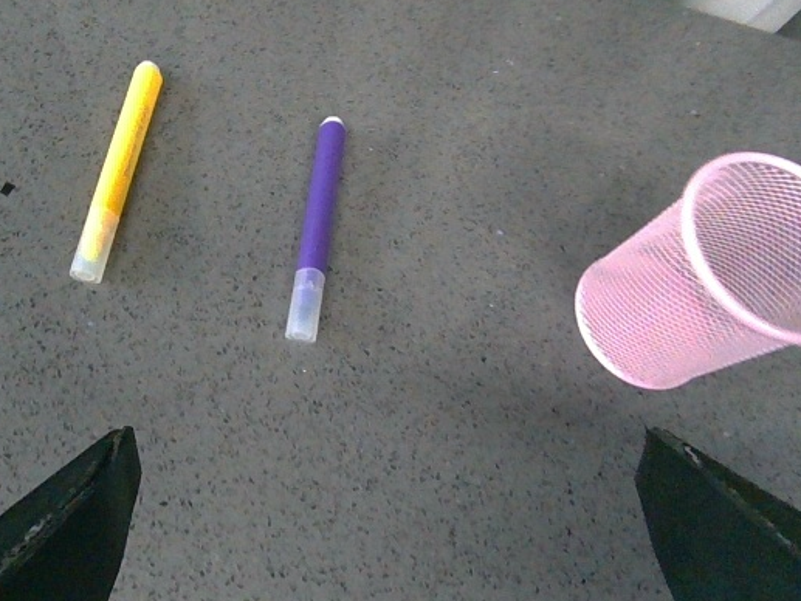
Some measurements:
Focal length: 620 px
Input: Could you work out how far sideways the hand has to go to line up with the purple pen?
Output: 0.9 cm to the left.
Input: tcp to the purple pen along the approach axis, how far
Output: ~24.5 cm.
